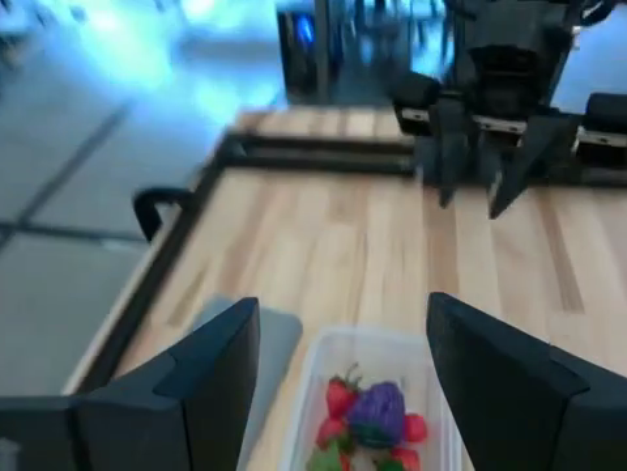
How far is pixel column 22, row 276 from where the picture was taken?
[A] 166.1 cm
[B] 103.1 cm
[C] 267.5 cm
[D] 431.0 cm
A

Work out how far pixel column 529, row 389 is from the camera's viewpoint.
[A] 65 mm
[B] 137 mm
A

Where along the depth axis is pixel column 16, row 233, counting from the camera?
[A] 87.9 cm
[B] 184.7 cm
B

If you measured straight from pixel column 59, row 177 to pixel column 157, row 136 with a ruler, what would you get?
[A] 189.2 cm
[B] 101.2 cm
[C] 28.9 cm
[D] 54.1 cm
D

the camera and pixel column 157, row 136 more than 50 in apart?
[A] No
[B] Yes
B

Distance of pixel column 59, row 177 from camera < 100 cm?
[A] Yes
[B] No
B

